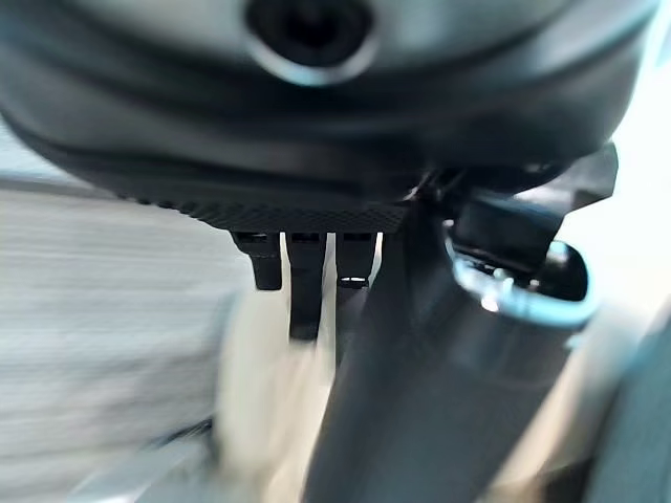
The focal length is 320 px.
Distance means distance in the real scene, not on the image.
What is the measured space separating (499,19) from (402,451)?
9.4 centimetres

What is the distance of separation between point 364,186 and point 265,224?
0.111 ft

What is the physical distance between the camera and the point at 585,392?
21.6 centimetres

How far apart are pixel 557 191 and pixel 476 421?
55mm

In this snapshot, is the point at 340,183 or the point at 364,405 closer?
the point at 340,183

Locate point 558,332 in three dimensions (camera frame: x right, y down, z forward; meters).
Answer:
(0.041, 0.014, 0.064)

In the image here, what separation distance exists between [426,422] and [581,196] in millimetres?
65

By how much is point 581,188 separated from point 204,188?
0.263ft

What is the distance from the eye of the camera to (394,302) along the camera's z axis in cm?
8.1

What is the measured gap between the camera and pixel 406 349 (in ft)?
0.258

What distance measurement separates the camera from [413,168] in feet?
0.204

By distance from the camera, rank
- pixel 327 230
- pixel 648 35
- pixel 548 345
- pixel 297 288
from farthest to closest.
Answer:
1. pixel 297 288
2. pixel 327 230
3. pixel 548 345
4. pixel 648 35

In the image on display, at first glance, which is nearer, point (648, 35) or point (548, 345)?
point (648, 35)

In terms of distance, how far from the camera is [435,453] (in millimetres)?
82

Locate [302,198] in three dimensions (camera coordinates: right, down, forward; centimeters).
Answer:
(-1.0, -1.4, 6.7)

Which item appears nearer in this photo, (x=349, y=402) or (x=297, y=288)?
(x=349, y=402)

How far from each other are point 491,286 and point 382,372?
36mm

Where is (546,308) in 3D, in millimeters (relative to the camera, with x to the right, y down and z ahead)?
(40, 9, 65)

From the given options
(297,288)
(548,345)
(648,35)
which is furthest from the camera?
(297,288)

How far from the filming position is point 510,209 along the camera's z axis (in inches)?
2.75

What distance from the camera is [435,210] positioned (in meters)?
0.076

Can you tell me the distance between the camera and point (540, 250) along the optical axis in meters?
0.071

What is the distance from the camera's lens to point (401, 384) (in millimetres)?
81
